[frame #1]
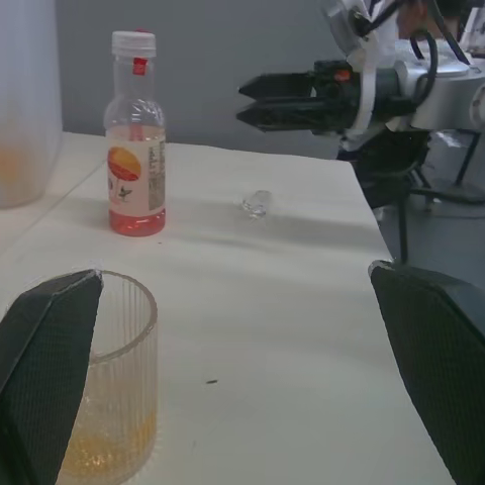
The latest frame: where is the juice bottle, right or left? Left
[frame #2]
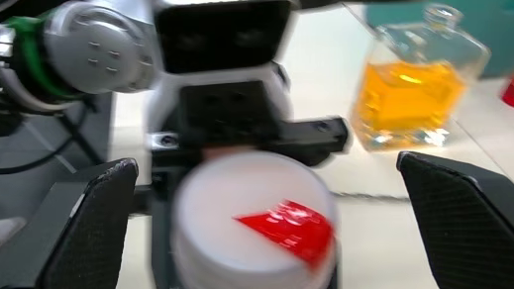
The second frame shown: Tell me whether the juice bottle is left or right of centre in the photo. Right
